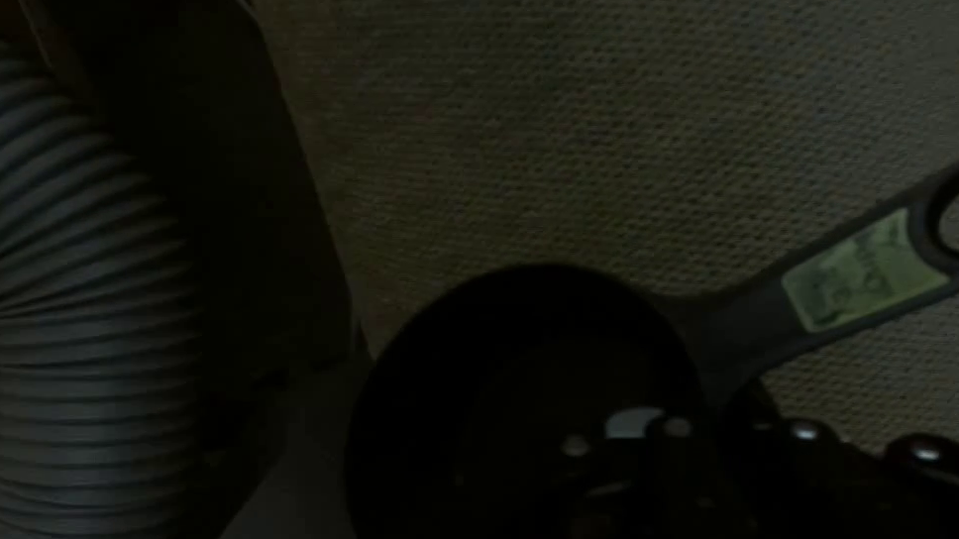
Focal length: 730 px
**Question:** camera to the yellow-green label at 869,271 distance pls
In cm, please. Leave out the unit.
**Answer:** 14.2

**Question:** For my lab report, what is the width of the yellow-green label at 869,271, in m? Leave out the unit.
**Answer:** 0.016

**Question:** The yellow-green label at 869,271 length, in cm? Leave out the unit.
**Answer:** 2.5

